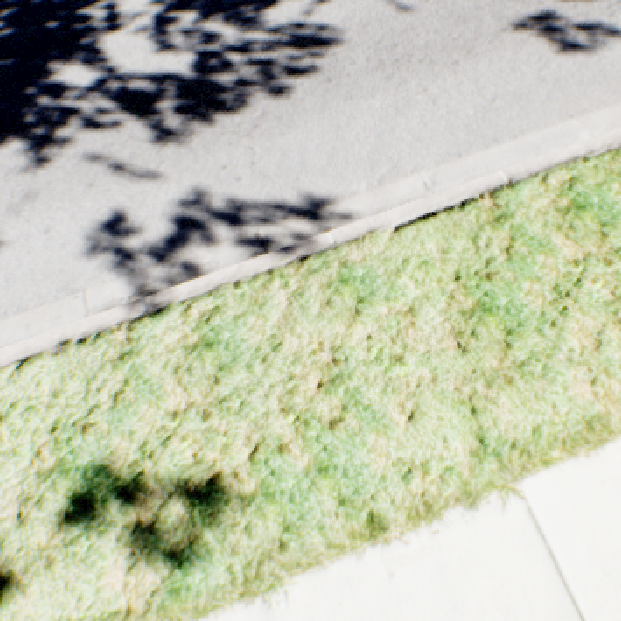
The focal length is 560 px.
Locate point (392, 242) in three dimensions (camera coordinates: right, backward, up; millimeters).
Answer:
(596, -3853, 480)

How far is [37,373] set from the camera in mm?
3954

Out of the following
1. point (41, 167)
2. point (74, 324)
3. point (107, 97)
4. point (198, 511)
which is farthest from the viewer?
point (107, 97)

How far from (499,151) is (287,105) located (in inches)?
78.7

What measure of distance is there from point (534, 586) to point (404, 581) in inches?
24.1

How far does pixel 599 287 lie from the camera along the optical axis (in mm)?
3269

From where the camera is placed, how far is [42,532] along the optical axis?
3324 millimetres

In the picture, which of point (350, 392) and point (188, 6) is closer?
point (350, 392)

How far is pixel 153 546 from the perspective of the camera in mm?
3119

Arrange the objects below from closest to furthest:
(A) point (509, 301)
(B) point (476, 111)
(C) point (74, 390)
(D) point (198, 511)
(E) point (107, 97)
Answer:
(D) point (198, 511), (A) point (509, 301), (C) point (74, 390), (B) point (476, 111), (E) point (107, 97)

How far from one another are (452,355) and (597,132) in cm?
236

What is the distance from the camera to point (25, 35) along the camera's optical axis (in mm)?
6896

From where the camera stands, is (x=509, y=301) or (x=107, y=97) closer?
(x=509, y=301)

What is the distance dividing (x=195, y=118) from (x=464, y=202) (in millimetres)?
2770

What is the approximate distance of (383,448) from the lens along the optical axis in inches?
121

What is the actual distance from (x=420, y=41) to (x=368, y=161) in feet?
5.52

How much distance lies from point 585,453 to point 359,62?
13.5ft

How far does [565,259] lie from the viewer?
344 cm

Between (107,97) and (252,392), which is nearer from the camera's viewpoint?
(252,392)

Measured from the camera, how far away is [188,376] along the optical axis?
3.65m

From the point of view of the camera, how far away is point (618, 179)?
368 cm

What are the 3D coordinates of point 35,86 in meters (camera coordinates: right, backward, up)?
(-2.78, -6.21, 2.33)

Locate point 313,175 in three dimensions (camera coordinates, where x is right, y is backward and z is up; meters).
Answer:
(0.06, -4.57, 1.10)
